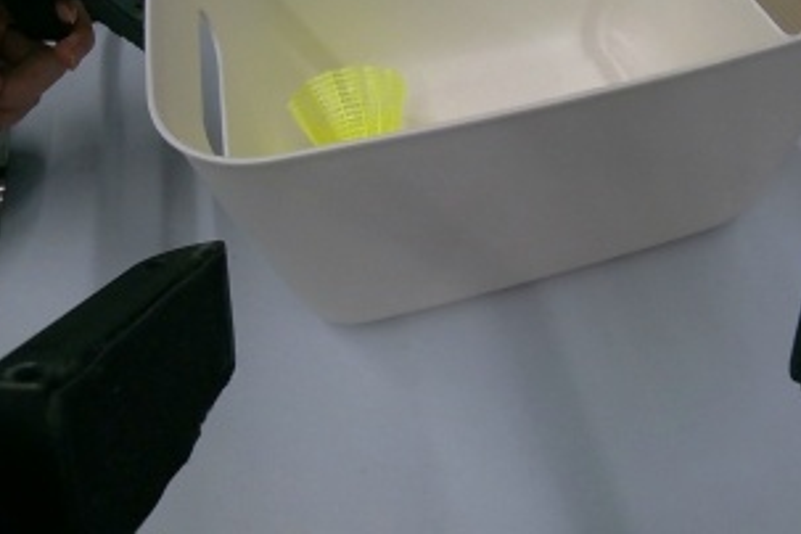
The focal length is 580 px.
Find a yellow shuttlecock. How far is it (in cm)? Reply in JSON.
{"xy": [347, 104], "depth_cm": 30.2}
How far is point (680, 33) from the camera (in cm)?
32.9
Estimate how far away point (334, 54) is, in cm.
34.8
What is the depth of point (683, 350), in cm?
27.6
